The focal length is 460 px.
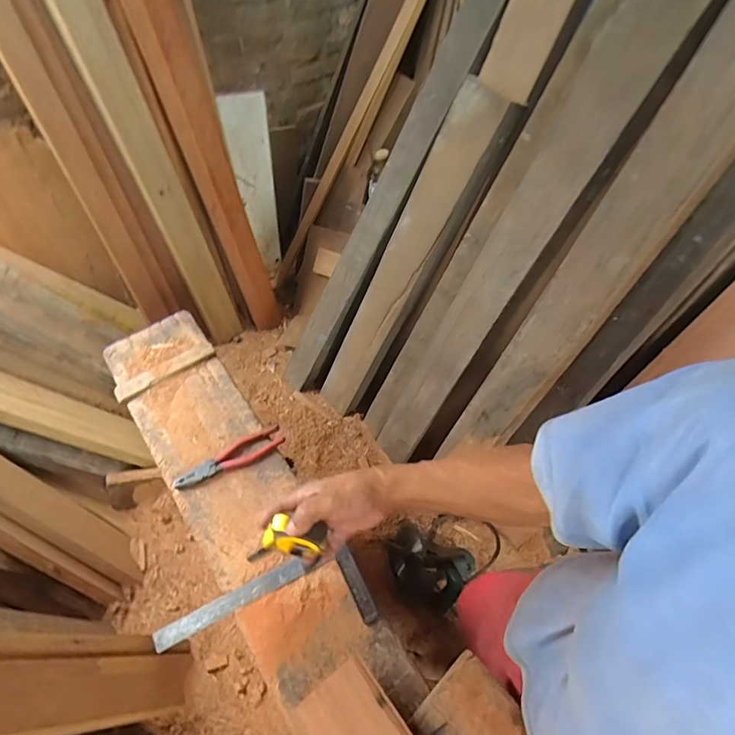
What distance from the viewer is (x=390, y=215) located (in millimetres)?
1084

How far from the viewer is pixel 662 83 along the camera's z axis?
78.0cm

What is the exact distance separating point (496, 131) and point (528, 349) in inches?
16.66

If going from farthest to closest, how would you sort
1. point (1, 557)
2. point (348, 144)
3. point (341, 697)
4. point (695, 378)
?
1. point (348, 144)
2. point (1, 557)
3. point (341, 697)
4. point (695, 378)

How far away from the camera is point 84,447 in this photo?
1.094m

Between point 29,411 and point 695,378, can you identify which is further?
point 29,411

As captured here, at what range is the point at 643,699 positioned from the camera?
27.3cm

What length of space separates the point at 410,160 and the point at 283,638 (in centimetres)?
92.9

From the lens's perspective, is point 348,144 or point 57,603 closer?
point 57,603

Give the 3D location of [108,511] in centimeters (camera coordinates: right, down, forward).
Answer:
(-64.9, 36.0, 115.3)

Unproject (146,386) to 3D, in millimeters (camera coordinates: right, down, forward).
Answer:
(-415, 36, 863)

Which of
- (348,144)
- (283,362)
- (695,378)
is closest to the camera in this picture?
(695,378)

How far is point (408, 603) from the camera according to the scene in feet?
3.930

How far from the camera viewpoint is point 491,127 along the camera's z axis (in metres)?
0.869

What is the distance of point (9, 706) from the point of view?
587 millimetres

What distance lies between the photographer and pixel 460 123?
89.6 cm

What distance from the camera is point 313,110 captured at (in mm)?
1530

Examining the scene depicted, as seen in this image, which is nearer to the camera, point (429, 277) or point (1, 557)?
point (1, 557)

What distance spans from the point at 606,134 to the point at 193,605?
1.257m

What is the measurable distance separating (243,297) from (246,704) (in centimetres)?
111.6

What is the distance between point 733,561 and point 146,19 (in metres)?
1.266

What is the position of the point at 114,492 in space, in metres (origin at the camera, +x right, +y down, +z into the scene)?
(-0.655, 0.323, 1.192)

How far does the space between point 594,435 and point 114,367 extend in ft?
2.778
